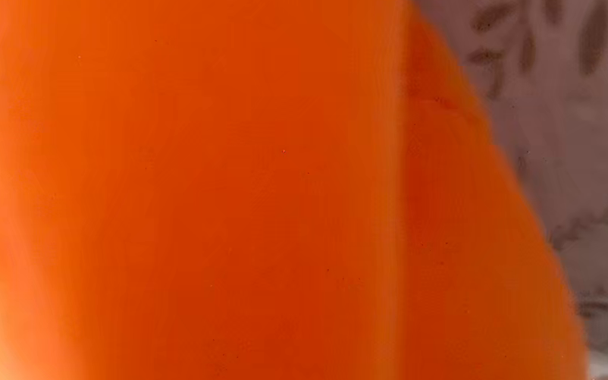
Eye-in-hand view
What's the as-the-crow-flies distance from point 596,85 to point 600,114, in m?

0.004 metres

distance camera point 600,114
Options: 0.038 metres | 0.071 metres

0.071 metres

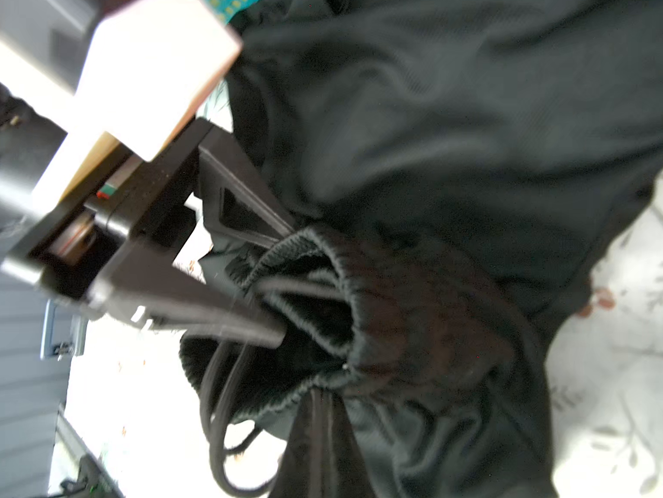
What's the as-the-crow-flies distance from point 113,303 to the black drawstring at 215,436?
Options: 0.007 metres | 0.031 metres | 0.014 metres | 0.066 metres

0.066 metres

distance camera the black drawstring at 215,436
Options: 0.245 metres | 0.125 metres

0.125 metres

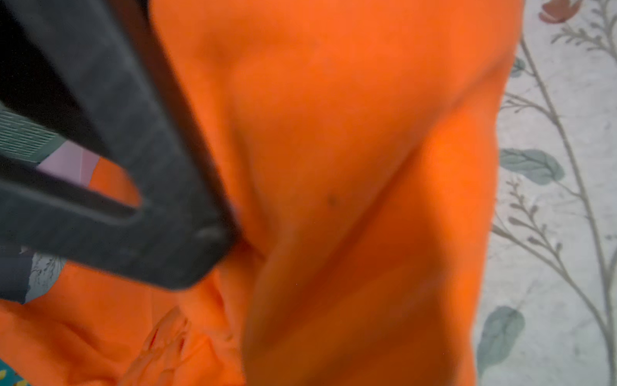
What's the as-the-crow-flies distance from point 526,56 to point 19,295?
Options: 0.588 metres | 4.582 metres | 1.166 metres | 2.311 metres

0.588 metres

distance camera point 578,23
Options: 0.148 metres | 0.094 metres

0.094 metres

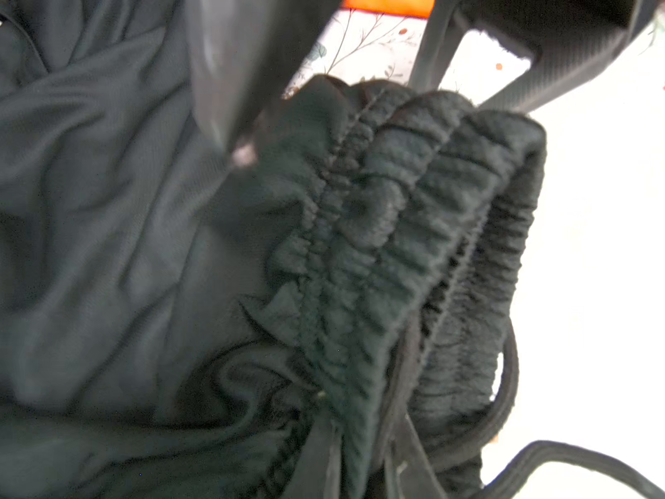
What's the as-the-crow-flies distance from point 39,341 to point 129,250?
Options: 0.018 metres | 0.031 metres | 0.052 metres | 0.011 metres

0.052 metres

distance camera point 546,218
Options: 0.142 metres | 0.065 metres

0.142 metres

